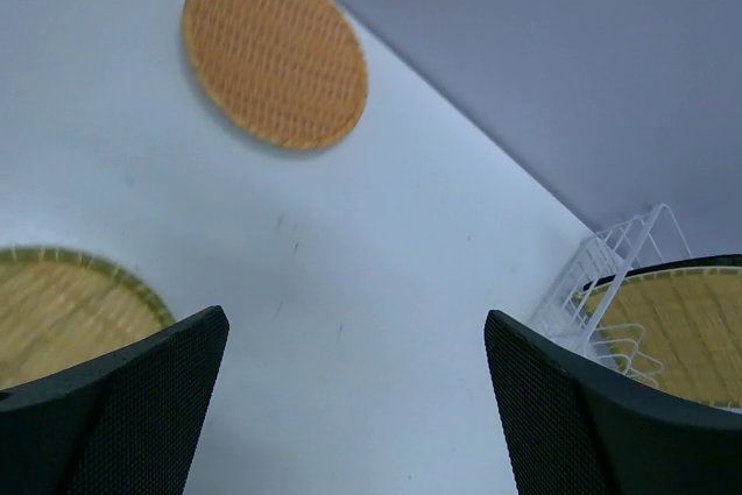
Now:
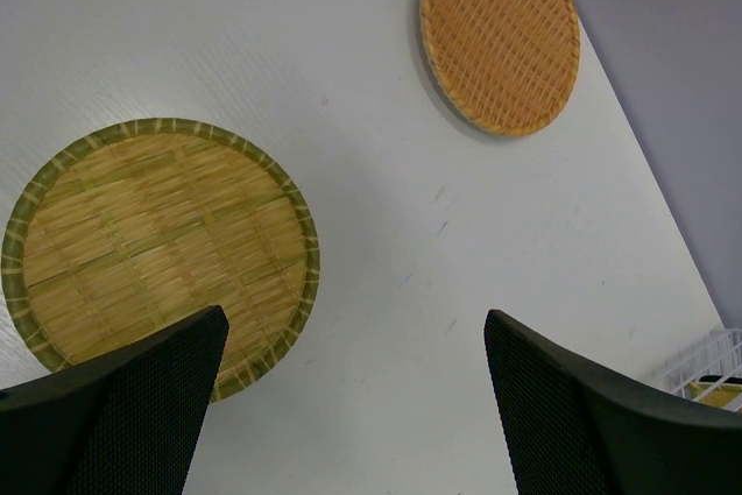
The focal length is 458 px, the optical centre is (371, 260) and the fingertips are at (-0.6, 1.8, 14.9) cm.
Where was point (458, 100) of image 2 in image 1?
[261, 133]
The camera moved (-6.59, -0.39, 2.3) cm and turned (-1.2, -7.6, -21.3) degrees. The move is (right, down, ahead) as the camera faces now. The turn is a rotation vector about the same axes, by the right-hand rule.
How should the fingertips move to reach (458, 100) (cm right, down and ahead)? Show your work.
In image 1: (261, 133)
Lens distortion: small
Corrected for the turn = (261, 133) rotated by (1.2, 7.6, 21.3) degrees = (376, 105)
Parallax in x = 376 - 458 = -82 px
Pixels from centre = 376 - 371 = 5 px
Depth = (focal length * move right - pixels from centre * move ahead) / parallax = (458 * (-6.59) - 5 * 2.3) / (-82) = (-3018.22 - 11.5) / (-82) = -3029.72 / (-82) = 36.9 cm
Right of the camera = (x - centre x) * depth / focal length = (458 - 371) * 36.9 / 458 = 7.0 cm
Down from the camera = (y - centre y) * depth / focal length = (100 - 260) * 36.9 / 458 = -12.9 cm
From the fingertips = (right, down, depth) - fingertips = (7.0, -12.9, 36.9) - (-0.6, 1.8, 14.9) = (7.6, -14.7, 22.0) cm
If I closed now, would that point be between the fingertips? no
